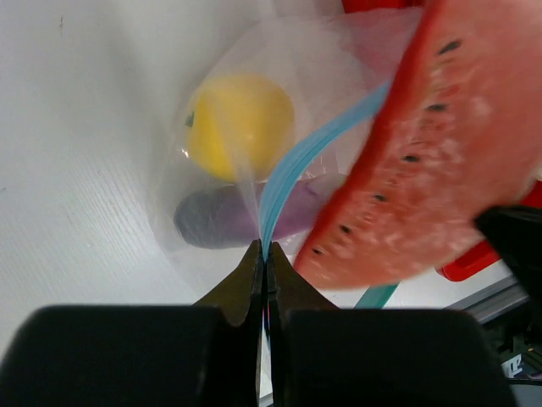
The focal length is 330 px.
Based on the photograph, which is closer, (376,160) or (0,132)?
(376,160)

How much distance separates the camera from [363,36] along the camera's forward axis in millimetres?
279

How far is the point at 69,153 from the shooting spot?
254 millimetres

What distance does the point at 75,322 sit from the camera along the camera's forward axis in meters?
0.032

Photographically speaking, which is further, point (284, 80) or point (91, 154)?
point (284, 80)

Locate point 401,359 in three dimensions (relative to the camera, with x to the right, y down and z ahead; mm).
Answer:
(12, 14, 30)

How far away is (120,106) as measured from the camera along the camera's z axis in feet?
0.837

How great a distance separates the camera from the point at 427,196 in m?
0.134

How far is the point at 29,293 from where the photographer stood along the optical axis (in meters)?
0.272

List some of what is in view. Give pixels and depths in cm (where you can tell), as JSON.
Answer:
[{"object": "clear zip-top bag", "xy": [212, 136]}, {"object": "round yellow fruit", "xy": [237, 122], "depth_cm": 23.2}, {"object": "purple eggplant", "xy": [225, 217], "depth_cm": 29.0}]

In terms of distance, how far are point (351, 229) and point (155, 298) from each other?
0.222m

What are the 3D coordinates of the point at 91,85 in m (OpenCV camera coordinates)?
(-0.137, -0.091, 0.246)

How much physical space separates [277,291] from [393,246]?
0.083 metres

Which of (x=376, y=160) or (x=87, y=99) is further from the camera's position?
(x=87, y=99)

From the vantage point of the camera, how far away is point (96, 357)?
30 millimetres

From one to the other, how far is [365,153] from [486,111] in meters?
0.043

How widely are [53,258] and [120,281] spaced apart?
0.056m

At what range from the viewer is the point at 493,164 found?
0.122 metres
